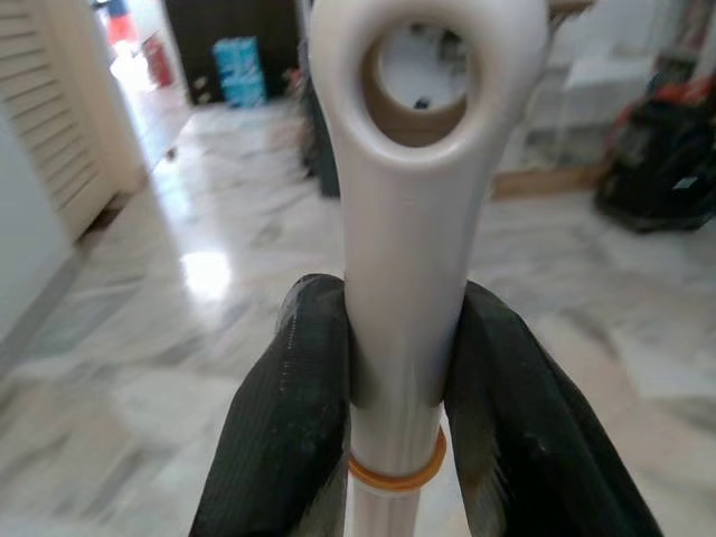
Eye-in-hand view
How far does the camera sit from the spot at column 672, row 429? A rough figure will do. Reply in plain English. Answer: It's 0.90 m away.
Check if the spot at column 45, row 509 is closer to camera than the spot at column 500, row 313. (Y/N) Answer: N
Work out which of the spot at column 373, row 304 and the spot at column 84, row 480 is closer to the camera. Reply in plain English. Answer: Looks like the spot at column 373, row 304.
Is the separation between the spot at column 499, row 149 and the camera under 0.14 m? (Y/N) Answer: Y
